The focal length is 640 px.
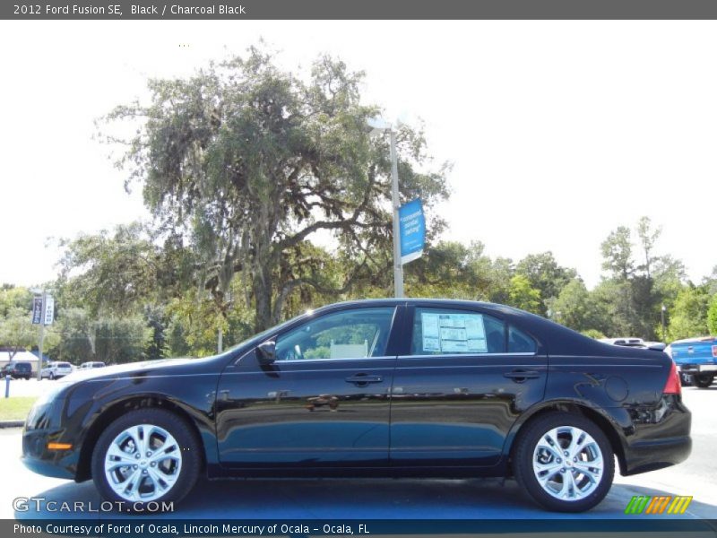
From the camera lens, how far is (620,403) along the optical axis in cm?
489

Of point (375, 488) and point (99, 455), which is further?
point (375, 488)

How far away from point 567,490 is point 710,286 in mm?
83556

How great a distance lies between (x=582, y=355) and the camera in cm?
501

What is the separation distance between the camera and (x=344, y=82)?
19906mm

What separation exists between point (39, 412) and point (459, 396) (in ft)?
10.4

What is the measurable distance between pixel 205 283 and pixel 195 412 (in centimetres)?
1601

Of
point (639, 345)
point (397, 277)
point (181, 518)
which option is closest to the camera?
point (181, 518)

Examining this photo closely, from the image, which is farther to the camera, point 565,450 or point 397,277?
point 397,277

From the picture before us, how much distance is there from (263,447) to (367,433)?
77 cm

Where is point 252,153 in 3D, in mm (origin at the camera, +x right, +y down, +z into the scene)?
(-2822, -3060, 17078)

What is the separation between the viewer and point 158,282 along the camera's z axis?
20531 millimetres

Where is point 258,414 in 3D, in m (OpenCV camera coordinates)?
(-0.73, 1.07, 4.72)

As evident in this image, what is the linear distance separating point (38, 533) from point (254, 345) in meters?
1.91

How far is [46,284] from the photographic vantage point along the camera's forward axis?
51031mm

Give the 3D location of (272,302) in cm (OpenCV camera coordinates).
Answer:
(-302, 117, 2244)

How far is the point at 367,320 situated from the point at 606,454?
2059 millimetres

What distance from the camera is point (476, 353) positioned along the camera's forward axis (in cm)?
498

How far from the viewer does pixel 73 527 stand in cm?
443

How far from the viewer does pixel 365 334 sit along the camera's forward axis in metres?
5.13

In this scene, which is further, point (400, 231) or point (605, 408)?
point (400, 231)

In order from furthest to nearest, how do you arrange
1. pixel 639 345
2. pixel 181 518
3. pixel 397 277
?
pixel 397 277
pixel 639 345
pixel 181 518

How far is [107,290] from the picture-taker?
20.4 metres
